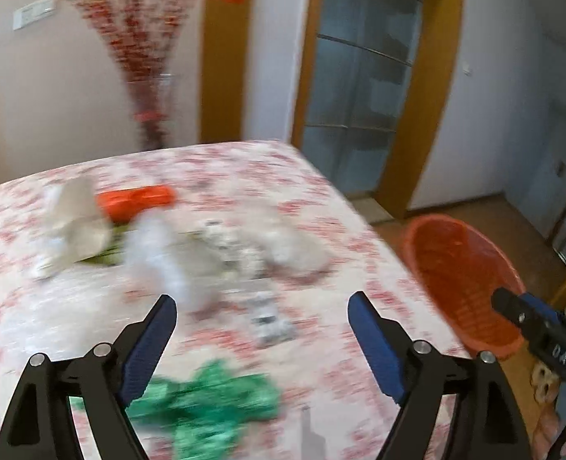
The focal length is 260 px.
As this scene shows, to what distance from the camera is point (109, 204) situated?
0.243 metres

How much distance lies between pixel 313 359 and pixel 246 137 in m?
0.886

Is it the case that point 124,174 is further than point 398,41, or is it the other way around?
point 398,41

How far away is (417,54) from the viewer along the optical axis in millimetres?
1175

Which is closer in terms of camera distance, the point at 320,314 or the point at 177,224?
the point at 320,314

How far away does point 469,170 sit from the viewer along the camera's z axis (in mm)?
1827

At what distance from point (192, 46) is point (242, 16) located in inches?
7.58

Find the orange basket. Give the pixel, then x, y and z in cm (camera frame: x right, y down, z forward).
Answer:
(466, 283), at (38.4, 11.0, 42.1)

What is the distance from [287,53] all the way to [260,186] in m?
0.687

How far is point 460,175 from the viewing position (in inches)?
71.06

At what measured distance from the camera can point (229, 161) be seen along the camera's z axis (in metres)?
0.426

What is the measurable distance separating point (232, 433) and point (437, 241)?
0.458 m

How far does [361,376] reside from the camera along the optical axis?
176 millimetres

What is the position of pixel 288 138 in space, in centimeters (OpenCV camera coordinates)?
(2.5, -36.8, 98.4)

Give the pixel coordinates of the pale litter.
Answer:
(223, 246)

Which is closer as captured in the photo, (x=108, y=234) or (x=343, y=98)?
(x=108, y=234)

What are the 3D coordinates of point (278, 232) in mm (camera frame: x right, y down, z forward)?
(-5, 2, 249)

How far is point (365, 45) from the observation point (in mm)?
1096

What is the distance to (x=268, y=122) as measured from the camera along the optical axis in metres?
0.917
